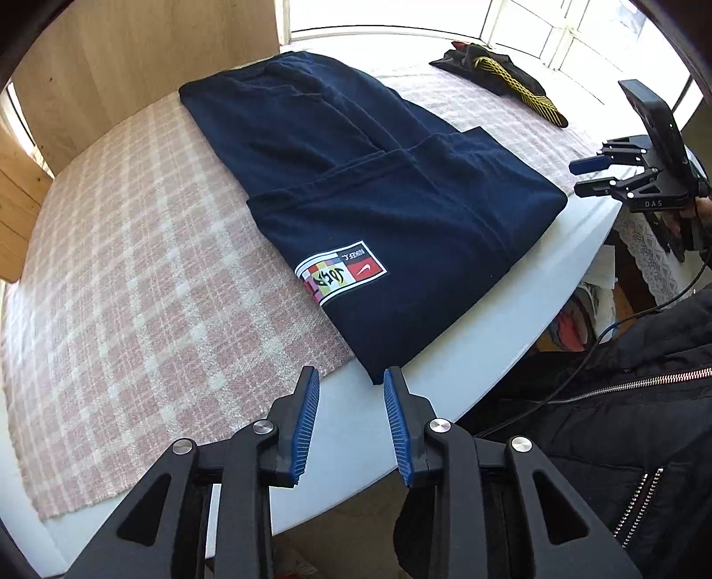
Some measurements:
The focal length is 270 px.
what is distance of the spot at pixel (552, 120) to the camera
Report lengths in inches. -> About 14.7 inches
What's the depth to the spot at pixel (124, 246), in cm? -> About 21.8 centimetres
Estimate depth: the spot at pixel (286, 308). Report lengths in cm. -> About 19.6 centimetres
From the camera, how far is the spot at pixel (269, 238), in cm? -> About 21.0 centimetres
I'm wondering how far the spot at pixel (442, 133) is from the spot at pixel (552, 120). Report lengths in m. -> About 0.387 metres
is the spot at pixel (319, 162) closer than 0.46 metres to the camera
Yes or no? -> Yes
